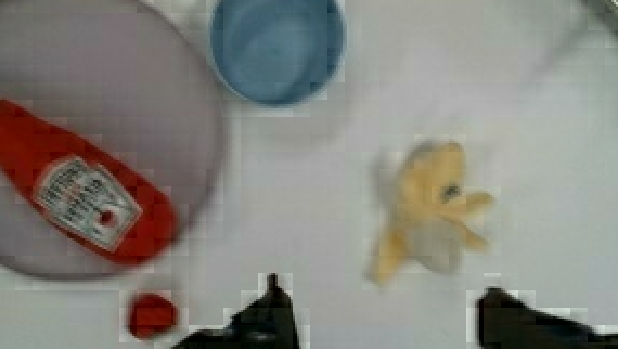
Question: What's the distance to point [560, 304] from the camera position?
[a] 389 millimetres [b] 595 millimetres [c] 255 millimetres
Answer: b

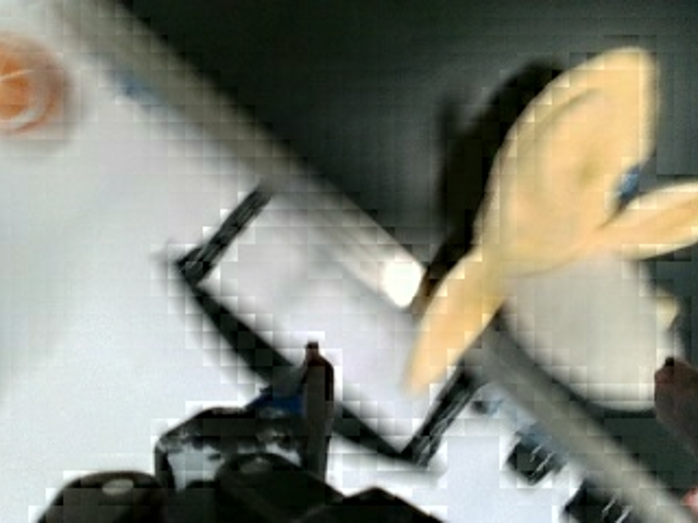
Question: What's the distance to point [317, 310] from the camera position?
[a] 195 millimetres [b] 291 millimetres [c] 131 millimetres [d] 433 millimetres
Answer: d

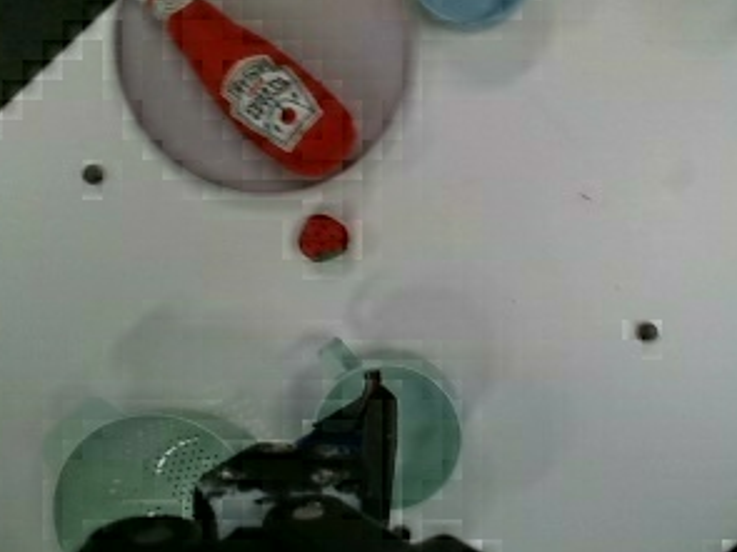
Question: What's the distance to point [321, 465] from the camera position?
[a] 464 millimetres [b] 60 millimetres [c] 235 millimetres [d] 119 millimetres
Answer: d

